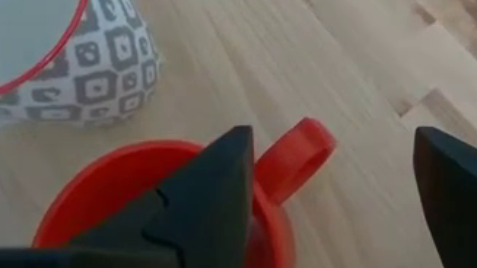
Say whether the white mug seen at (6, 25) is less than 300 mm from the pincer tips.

Yes

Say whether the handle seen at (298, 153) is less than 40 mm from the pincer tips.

No

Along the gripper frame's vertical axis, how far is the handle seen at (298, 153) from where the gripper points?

Down by 37 mm

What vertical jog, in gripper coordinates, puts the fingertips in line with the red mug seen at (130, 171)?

Down by 42 mm

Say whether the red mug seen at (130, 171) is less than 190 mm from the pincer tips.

Yes

